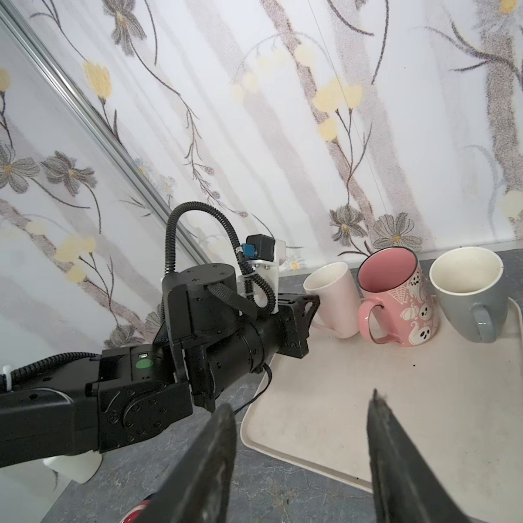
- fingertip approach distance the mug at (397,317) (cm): 25.7
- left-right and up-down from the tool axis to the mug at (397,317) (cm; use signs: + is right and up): (13.6, -16.6)
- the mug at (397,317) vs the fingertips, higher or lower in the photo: higher
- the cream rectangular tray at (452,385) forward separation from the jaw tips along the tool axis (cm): 19.7
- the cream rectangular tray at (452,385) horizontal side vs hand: right
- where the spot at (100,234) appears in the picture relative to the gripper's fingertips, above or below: above
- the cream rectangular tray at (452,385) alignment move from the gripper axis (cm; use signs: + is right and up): (19.5, -22.1)
